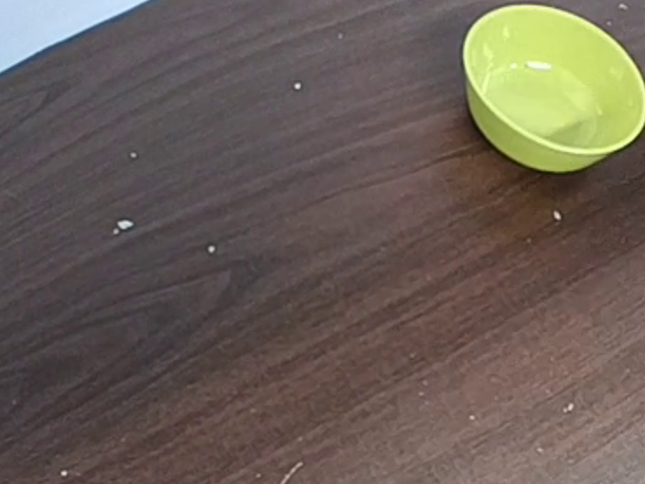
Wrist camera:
### If I'm looking through this camera, how far away is the spot at (x=65, y=470)? Report lengths in centimetres.
26.7 cm

### At what distance from the camera does the spot at (x=547, y=262) appear? Report lengths in centimetres.
31.7 cm

### Compute the depth of the spot at (x=353, y=243) in camera coordinates. Report lengths in centimetres.
32.1 cm

### Distance from camera: which is greater, the spot at (x=221, y=67) or the spot at (x=628, y=308)?
The spot at (x=221, y=67)

### Okay, the spot at (x=607, y=91) versus the spot at (x=560, y=423): which one's closer to the camera?
The spot at (x=560, y=423)

### Find the real distance, not the image one, between the spot at (x=353, y=243) and the spot at (x=628, y=308). Report lengths in centimetres.
16.3 cm

